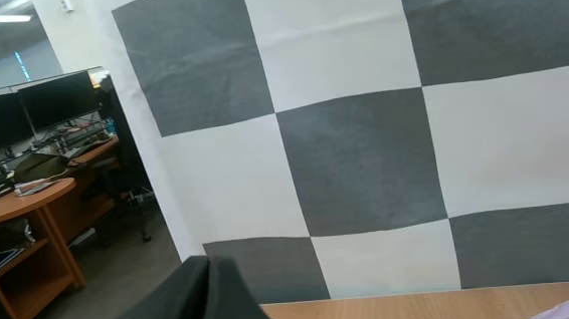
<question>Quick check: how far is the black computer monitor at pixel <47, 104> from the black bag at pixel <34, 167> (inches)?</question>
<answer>23.2</answer>
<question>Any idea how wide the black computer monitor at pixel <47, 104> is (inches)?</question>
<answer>11.5</answer>
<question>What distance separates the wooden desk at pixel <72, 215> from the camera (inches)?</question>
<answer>110.7</answer>
